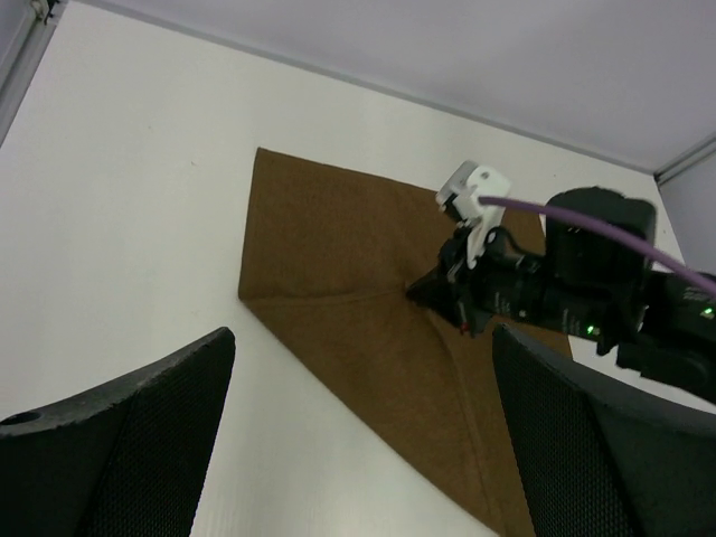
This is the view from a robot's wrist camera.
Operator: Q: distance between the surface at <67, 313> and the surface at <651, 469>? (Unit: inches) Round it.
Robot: That's roughly 19 inches.
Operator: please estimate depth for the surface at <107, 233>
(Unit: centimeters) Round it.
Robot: 47 centimeters from the camera.
